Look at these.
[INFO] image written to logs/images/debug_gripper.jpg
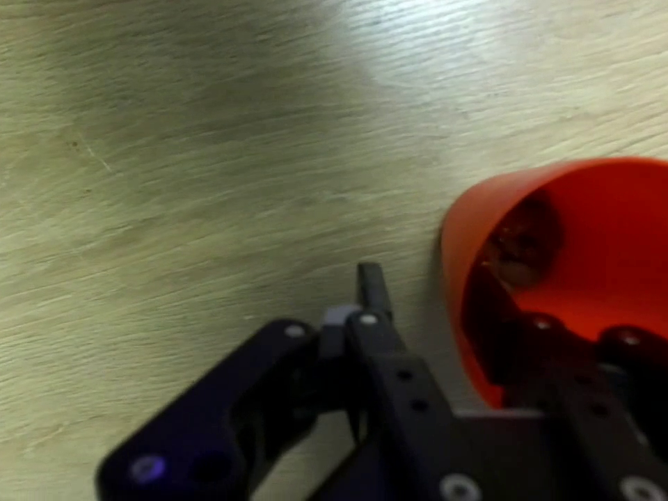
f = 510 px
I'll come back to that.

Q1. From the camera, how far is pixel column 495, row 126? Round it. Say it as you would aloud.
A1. twenty-six centimetres

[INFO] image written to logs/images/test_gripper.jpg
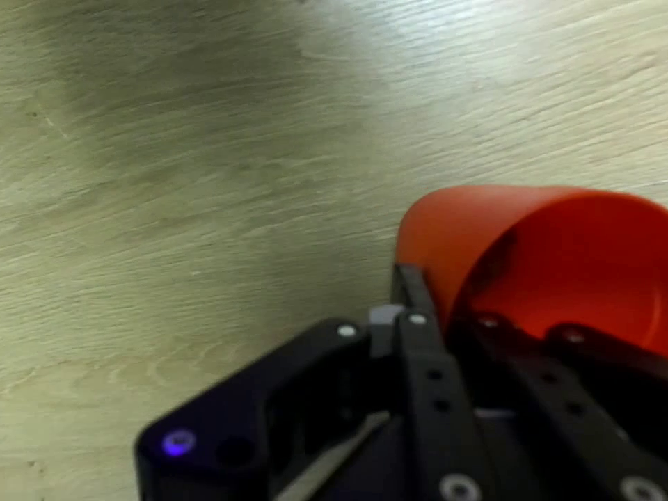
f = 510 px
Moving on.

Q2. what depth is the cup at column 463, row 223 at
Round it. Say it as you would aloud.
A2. sixteen centimetres

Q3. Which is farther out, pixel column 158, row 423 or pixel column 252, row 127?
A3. pixel column 252, row 127

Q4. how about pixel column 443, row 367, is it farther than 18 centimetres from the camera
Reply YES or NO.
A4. NO

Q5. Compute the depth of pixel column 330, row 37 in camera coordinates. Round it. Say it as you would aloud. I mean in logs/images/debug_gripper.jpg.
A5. twenty-five centimetres

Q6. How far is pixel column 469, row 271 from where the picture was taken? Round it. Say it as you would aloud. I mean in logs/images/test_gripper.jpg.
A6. fourteen centimetres

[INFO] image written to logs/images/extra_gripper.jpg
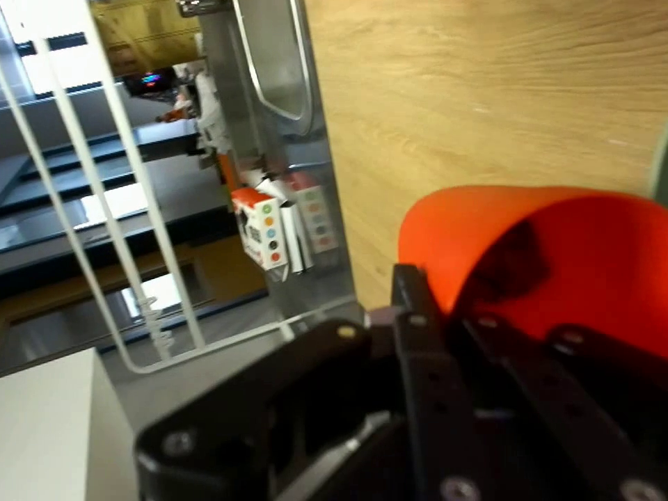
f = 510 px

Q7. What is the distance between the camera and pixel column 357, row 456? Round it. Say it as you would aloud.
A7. nine centimetres

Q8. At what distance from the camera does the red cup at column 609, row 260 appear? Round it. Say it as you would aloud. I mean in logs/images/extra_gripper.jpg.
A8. eighteen centimetres

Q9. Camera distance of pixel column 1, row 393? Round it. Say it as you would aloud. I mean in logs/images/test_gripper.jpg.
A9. thirty-five centimetres

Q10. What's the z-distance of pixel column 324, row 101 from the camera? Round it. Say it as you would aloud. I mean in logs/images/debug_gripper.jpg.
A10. twenty-six centimetres

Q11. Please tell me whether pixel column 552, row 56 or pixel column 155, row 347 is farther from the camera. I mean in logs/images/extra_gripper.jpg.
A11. pixel column 155, row 347

